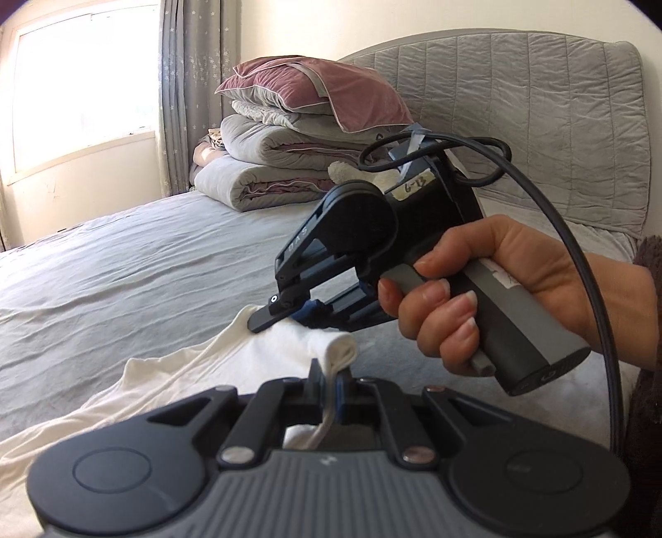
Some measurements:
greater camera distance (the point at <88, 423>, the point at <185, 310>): the point at <185, 310>
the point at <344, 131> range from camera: 73 centimetres
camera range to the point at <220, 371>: 23 centimetres
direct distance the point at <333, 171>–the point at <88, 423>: 80 centimetres
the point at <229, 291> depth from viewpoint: 39 centimetres
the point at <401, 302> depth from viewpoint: 17 centimetres
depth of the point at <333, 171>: 82 centimetres
